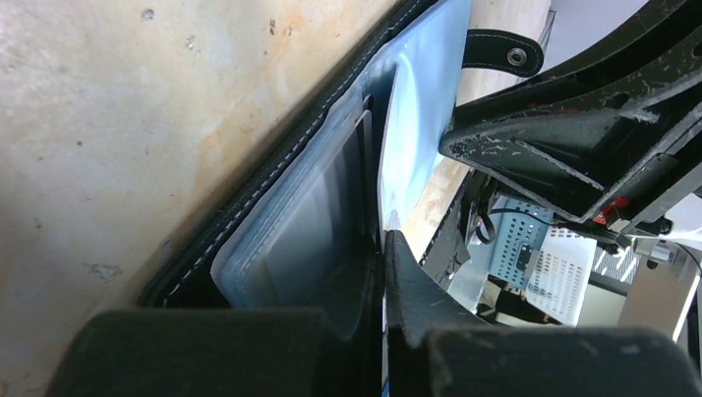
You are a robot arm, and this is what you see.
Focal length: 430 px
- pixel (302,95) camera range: 4.1in
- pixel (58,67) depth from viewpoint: 2.2in
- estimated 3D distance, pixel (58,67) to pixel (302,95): 2.2in
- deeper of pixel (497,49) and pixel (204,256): pixel (497,49)
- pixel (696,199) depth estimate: 13.3in
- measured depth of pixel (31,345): 2.5in
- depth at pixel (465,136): 7.6in
